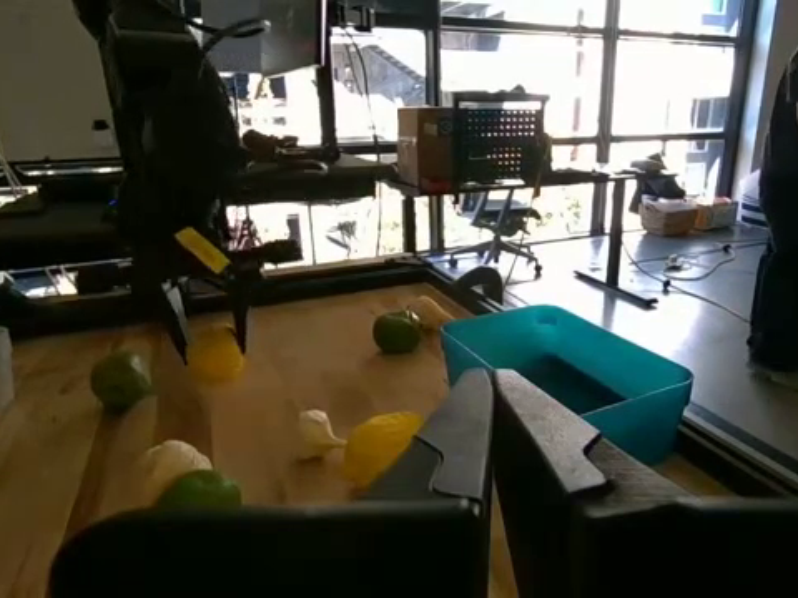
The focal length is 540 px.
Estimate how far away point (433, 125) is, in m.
2.431
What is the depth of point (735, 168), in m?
4.753
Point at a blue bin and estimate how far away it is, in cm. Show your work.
Position in the image: (591, 387)
Endpoints: (451, 323), (680, 418)
Span in the image = sqrt((680 - 451)^2 + (418 - 323)^2) = 248 px
True span ≈ 20.2 cm
Distance = focal length * true span / span in the image = 540 * 20.2 / 248 = 44.0 cm
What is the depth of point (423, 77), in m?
3.539
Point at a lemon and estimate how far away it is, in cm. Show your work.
Position in the image: (379, 439)
Endpoints: (344, 475), (407, 412)
Span in the image = sqrt((407 - 344)^2 + (475 - 412)^2) = 89 px
True span ≈ 5.8 cm
Distance = focal length * true span / span in the image = 540 * 5.8 / 89 = 35.2 cm
